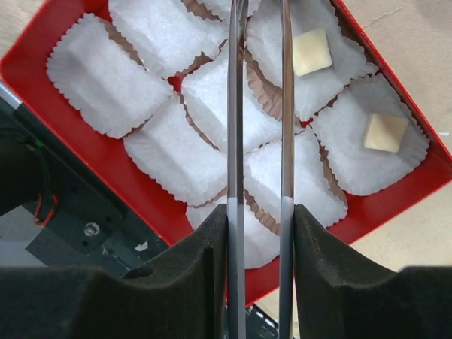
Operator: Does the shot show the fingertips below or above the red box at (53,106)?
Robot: below
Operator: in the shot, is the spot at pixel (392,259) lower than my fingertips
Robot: yes
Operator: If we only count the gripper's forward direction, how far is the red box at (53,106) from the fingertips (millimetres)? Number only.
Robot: 107
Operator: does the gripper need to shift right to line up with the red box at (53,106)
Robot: no
